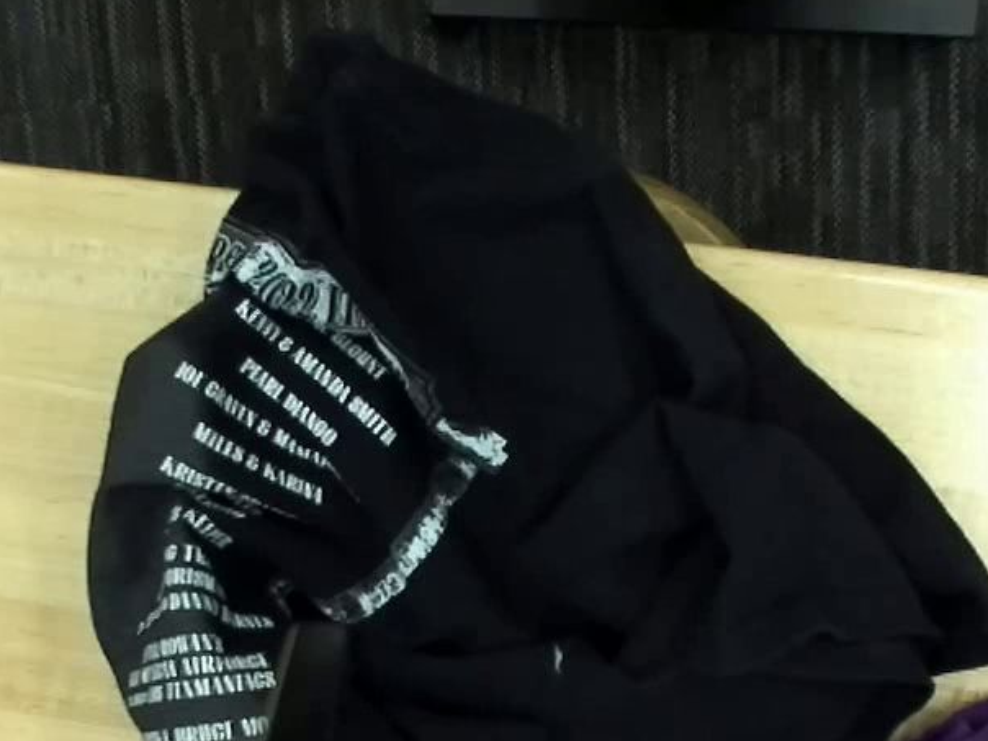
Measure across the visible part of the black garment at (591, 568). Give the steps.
Physical span ≈ 30.6 cm
Edges: (162, 332), (887, 732)
Apparent span = √((887 − 162)² + (732 − 332)²) = 828 px
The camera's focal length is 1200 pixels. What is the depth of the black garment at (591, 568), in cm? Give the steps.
Depth = focal length × physical span / apparent span = 1200 × 30.6 / 828 = 44.3 cm
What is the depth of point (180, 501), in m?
0.425
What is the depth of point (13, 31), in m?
1.499
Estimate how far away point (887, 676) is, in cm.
44.1
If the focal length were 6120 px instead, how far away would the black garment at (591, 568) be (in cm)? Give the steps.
Depth = focal length × physical span / apparent span = 6120 × 30.6 / 828 = 226.2 cm
